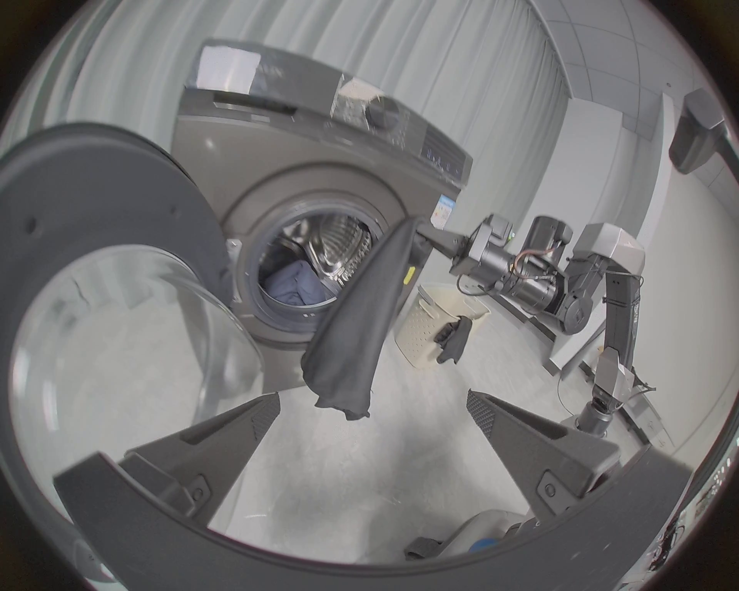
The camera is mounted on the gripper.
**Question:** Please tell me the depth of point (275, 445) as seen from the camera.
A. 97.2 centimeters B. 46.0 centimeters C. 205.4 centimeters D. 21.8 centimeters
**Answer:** B

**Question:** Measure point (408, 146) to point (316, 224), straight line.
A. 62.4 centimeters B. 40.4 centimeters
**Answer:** B

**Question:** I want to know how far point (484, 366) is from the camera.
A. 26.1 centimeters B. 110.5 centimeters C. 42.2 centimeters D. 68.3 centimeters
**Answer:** B

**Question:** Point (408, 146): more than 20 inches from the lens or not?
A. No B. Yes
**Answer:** A

